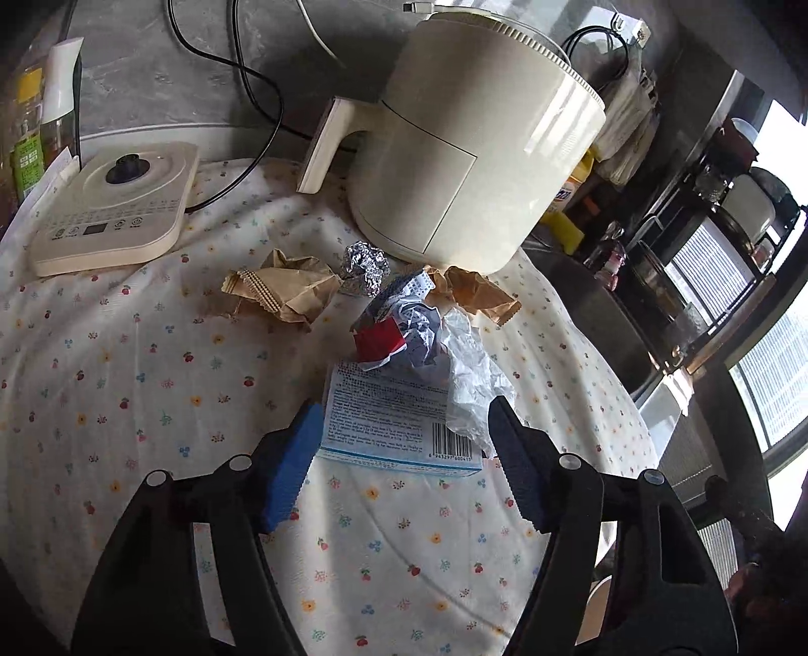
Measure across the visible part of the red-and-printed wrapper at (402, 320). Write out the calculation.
True size ~ 5.3 cm
Edge pixels: (352, 330), (439, 313)
Size in the image = sqrt((439 - 352)**2 + (330 - 313)**2) = 89 px
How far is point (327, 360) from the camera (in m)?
0.208
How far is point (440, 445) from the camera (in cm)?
17.7
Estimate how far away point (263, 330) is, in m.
0.204
